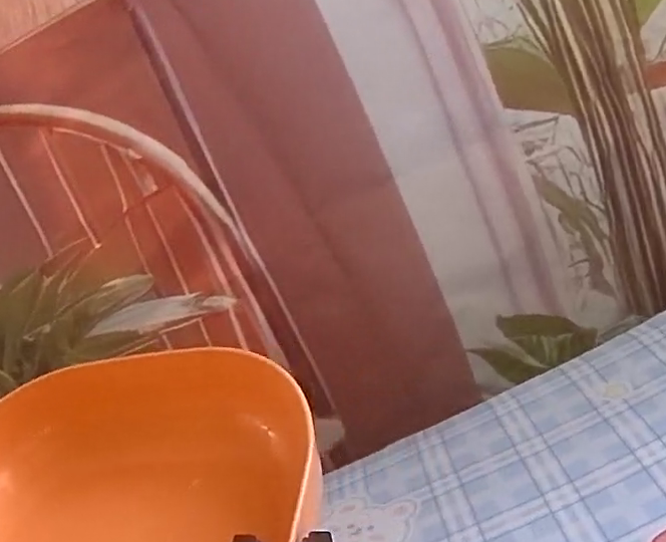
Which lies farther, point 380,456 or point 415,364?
point 415,364

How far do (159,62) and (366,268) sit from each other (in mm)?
210

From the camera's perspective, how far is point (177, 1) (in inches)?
18.53

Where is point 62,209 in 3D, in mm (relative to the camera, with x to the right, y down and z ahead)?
(-188, -47, 503)

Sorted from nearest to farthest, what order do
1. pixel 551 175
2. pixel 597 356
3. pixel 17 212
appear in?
pixel 597 356 < pixel 17 212 < pixel 551 175

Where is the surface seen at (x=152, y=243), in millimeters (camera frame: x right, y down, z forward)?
(-127, -21, 521)

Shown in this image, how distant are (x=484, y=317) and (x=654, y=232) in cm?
15.8

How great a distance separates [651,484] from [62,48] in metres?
0.441

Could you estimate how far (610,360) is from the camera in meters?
0.442

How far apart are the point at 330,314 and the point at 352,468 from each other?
136 millimetres

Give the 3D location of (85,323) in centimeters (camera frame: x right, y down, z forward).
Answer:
(-18.2, 3.6, 53.1)

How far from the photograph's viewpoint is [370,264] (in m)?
0.554

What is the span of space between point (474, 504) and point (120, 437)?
0.743 feet

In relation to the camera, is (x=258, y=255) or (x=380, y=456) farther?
(x=258, y=255)

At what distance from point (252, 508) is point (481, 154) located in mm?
404

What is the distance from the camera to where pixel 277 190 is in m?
0.525

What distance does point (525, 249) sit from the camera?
0.562 meters

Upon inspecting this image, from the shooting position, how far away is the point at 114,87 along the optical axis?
48.3cm

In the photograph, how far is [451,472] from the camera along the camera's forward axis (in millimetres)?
412

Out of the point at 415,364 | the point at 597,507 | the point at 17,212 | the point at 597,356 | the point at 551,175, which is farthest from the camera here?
the point at 415,364

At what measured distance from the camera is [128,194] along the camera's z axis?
1.667ft

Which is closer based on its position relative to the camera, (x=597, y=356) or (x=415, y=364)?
(x=597, y=356)

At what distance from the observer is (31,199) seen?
1.629 feet
